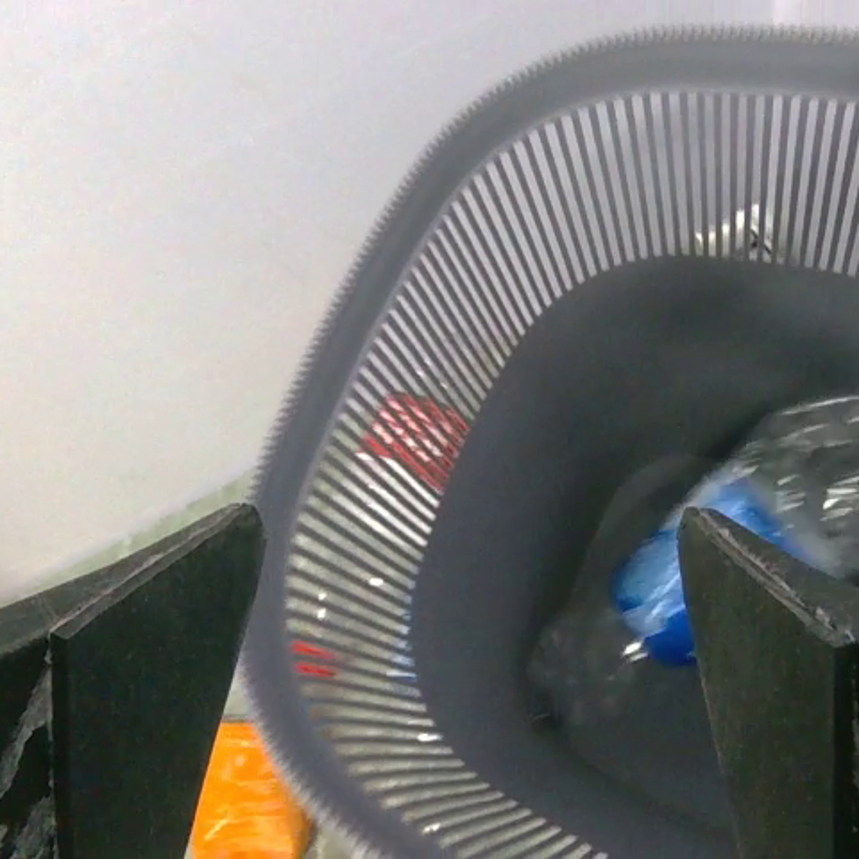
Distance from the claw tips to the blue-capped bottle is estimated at 24.3cm.
